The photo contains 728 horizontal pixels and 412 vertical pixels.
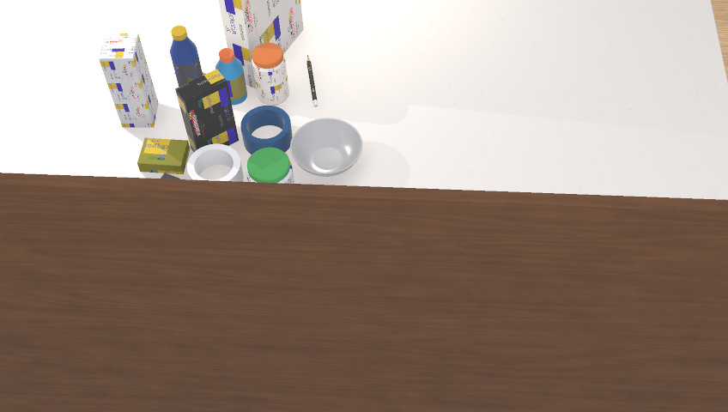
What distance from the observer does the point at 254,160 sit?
71.75 inches

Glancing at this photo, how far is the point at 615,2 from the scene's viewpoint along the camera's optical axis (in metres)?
2.189

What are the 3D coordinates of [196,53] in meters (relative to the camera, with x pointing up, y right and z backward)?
(0.307, -0.338, -1.962)

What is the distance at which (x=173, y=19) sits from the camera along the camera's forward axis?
2.191 meters

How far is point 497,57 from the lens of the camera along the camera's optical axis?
2.097 metres

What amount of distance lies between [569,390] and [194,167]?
32.11 inches

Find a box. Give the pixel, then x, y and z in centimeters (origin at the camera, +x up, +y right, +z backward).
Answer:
[129, 80], at (24.4, -45.6, -188.9)

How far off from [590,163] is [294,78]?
64.4cm

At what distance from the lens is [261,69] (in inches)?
76.57

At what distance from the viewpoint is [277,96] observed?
6.580ft

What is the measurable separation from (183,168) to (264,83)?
0.239m

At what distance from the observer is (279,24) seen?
2.044 meters

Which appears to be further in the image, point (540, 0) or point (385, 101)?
point (540, 0)

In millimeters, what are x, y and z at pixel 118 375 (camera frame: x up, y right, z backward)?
(-313, -452, -1794)

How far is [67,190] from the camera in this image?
4.358ft

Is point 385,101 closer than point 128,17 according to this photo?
Yes

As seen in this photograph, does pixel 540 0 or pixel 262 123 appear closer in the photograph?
pixel 262 123

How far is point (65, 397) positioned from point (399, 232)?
89.3 cm
